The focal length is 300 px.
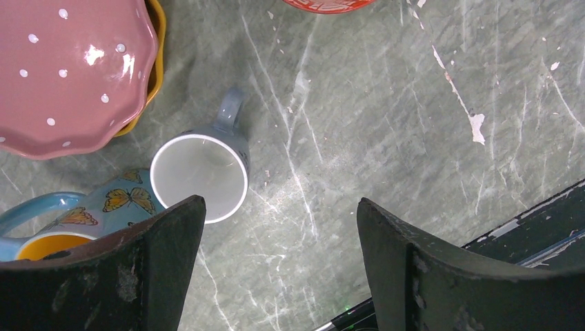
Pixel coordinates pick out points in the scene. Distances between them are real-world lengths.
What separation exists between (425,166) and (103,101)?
0.31 metres

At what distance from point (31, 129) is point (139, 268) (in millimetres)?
247

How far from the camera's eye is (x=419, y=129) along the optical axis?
0.959 ft

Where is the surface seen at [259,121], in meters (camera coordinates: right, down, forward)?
(-0.031, -0.044, 0.285)

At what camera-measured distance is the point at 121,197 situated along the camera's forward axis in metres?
0.24

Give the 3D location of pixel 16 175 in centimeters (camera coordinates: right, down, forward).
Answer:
(-27.9, 0.8, 29.9)

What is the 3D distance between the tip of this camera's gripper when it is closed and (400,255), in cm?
7.2

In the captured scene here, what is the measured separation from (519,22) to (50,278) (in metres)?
0.35

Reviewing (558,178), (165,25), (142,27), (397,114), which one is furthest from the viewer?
(558,178)

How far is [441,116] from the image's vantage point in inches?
11.34

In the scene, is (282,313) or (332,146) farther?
(282,313)

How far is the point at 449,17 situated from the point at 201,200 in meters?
0.26

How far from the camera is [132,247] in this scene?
0.08m

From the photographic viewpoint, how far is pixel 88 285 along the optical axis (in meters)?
0.07

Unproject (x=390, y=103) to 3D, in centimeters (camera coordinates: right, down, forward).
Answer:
(9.3, -6.1, 28.2)

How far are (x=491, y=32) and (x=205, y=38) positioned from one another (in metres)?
0.25

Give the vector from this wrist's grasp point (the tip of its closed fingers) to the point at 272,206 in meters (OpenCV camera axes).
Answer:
(-0.014, 0.024, 0.170)

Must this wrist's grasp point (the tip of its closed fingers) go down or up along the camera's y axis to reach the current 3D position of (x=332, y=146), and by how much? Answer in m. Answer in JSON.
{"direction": "up", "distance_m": 0.038}

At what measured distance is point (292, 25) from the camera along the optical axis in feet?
0.84

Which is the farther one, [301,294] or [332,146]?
[301,294]

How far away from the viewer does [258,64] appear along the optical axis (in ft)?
0.87

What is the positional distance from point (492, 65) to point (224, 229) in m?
0.31

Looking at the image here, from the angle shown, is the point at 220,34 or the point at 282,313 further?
the point at 282,313

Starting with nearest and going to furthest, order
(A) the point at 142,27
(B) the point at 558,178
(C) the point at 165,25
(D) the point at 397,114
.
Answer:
(A) the point at 142,27, (C) the point at 165,25, (D) the point at 397,114, (B) the point at 558,178

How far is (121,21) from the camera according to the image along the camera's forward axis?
0.23 metres

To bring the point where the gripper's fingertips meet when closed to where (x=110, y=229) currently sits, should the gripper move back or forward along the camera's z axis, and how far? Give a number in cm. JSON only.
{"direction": "forward", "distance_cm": 5.8}

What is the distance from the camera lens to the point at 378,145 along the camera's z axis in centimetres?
29.7
